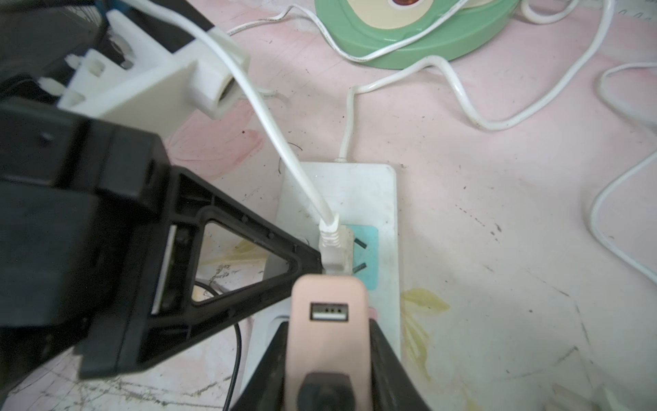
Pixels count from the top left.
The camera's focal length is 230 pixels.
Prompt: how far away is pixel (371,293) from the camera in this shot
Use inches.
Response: approximately 5.8 inches

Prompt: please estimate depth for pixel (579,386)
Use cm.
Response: approximately 12.1 centimetres

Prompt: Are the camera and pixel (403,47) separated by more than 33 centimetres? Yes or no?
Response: no

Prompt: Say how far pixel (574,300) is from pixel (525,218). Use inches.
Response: approximately 2.0 inches

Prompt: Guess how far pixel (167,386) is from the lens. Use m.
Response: approximately 0.142 metres

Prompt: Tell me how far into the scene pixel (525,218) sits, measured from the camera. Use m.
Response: approximately 0.160 metres

